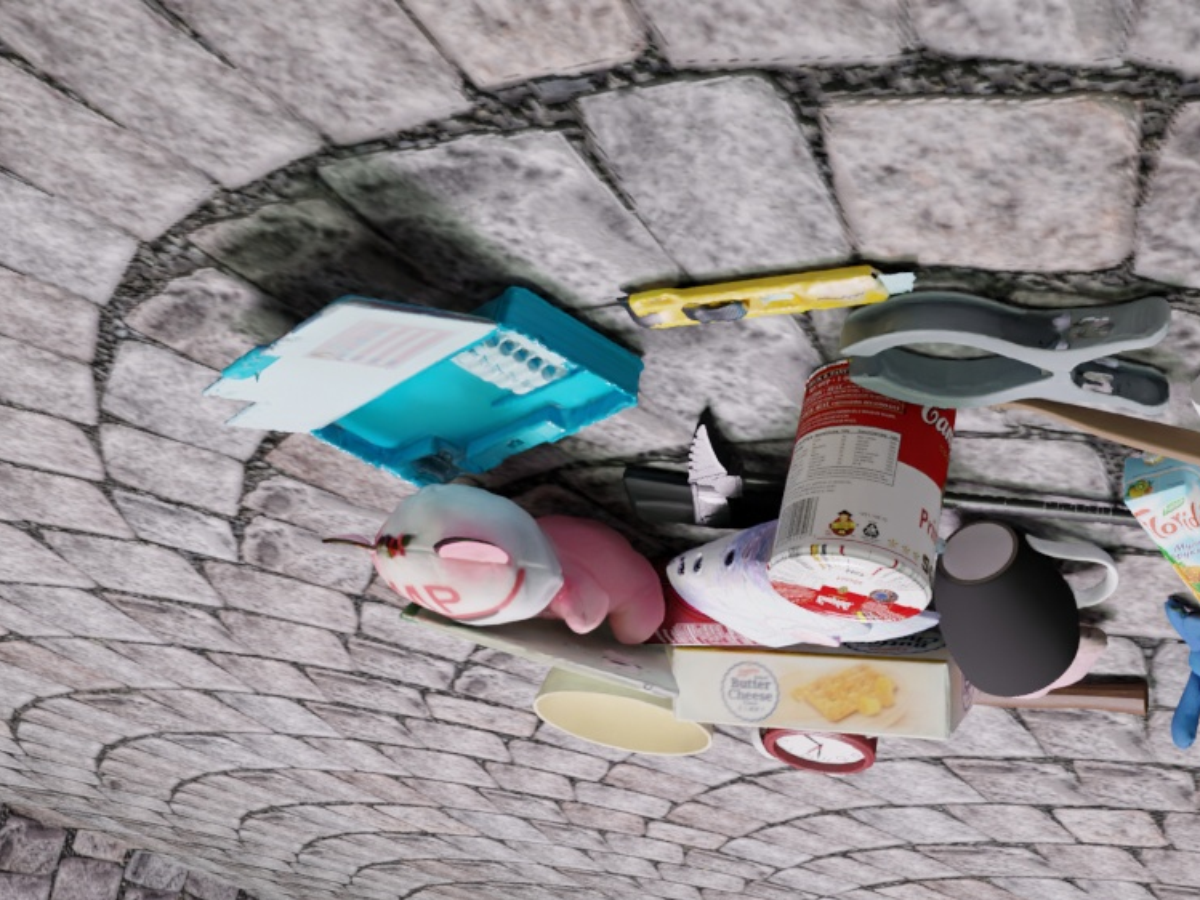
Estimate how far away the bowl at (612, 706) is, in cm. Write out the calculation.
Opposite edges: (536, 694), (710, 743)
Physical size ~ 15.1 cm
Apparent size = sqrt((710 - 536)**2 + (743 - 694)**2) = 181 px
Focal length ~ 1470 px
Depth = focal length * physical size / apparent size = 1470 * 15.1 / 181 = 122.6 cm
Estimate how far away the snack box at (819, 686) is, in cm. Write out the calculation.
Opposite edges: (674, 694), (970, 695)
Physical size ~ 21.6 cm
Apparent size = sqrt((970 - 674)**2 + (695 - 694)**2) = 296 px
Depth = focal length * physical size / apparent size = 1470 * 21.6 / 296 = 107.3 cm
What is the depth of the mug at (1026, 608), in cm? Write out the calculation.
Opposite edges: (933, 583), (1118, 583)
Physical size ~ 11.7 cm
Apparent size = 1118 - 933 = 185 px
Depth = focal length * physical size / apparent size = 1470 * 11.7 / 185 = 93.0 cm
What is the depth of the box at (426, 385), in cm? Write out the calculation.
Opposite edges: (206, 393), (643, 363)
Physical size ~ 24.7 cm
Apparent size = sqrt((643 - 206)**2 + (393 - 363)**2) = 438 px
Depth = focal length * physical size / apparent size = 1470 * 24.7 / 438 = 82.9 cm
